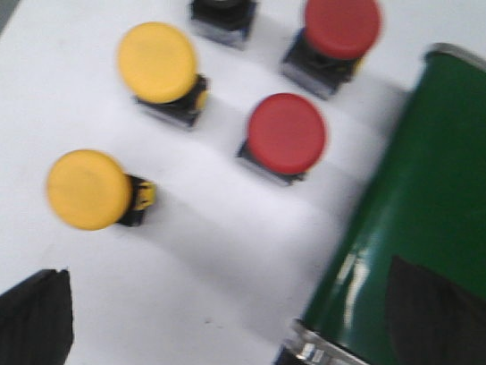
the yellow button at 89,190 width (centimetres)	3.9
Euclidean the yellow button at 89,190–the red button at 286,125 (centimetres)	9.5
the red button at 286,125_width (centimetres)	3.6
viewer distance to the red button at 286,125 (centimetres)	20.3
